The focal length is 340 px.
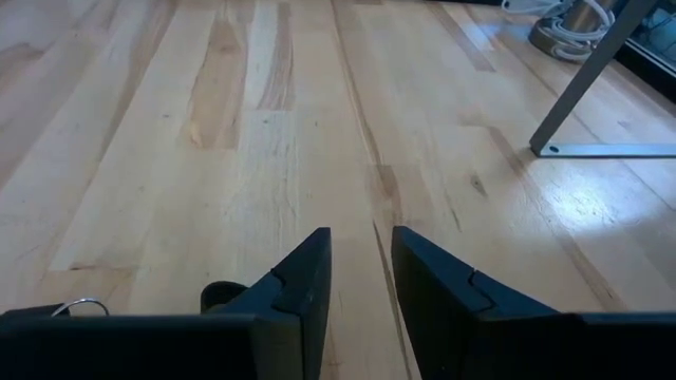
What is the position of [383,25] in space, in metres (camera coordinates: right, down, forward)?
(0.058, -0.202, 0.427)

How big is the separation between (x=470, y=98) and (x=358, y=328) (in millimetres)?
251

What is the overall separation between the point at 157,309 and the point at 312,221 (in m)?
0.097

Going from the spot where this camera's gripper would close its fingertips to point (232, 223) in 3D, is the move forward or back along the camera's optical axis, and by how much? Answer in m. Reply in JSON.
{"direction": "forward", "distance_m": 0.102}

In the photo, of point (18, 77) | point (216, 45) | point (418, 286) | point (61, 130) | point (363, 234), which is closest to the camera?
point (418, 286)

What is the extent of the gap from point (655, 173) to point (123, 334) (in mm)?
383

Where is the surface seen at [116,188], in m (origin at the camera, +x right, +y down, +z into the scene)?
(-0.139, 0.000, 0.217)

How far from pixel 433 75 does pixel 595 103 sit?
170 mm

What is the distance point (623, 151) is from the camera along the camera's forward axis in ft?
0.983

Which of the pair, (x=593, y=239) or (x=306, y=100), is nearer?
(x=593, y=239)

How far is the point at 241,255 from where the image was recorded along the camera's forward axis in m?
0.198

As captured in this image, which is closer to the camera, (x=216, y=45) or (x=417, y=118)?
(x=417, y=118)

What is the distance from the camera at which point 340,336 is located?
6.93 inches

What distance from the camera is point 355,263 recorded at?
20.4cm

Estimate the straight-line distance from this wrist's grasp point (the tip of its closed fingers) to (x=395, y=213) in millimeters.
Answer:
126

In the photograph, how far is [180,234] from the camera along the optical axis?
0.201 meters

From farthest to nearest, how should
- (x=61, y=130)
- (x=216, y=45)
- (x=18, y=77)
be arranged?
(x=216, y=45) > (x=18, y=77) > (x=61, y=130)

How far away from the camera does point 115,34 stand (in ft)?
1.138

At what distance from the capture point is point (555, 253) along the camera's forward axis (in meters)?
0.223

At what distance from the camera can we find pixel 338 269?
201mm

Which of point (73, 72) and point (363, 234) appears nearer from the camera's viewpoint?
point (363, 234)

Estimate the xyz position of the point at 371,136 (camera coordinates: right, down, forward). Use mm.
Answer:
(28, -41, 279)

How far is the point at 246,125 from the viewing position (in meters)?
0.272

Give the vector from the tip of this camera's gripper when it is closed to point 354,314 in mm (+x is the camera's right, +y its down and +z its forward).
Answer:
(-1, 49, 76)

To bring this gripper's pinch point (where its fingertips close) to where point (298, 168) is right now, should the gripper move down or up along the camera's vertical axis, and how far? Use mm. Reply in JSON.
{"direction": "up", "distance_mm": 33}

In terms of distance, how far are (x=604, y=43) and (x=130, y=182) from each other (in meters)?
0.317

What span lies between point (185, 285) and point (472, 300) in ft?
0.536
